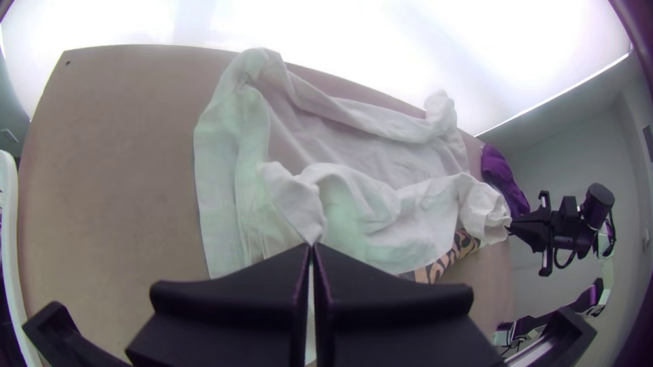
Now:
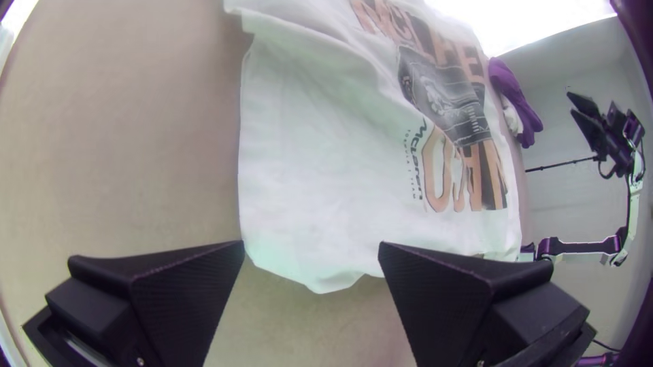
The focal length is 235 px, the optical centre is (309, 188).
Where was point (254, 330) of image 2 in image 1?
out of view
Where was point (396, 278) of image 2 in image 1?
on the gripper
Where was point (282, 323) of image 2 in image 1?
out of view
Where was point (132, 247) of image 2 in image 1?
out of view
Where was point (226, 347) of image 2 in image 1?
out of view
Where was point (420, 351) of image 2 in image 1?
on the gripper
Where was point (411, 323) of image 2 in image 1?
on the gripper
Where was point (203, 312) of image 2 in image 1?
on the gripper
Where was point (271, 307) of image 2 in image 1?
out of view
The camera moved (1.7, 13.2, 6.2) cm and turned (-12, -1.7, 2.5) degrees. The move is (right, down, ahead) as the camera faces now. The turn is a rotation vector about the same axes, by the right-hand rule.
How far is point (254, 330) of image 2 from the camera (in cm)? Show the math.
Same point in image 1: out of view, so can't triangulate
Depth by eye: about 13.4 cm
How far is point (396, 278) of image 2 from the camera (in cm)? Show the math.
Same point in image 1: it moves with the camera, so can't triangulate
Depth by eye: about 9.0 cm
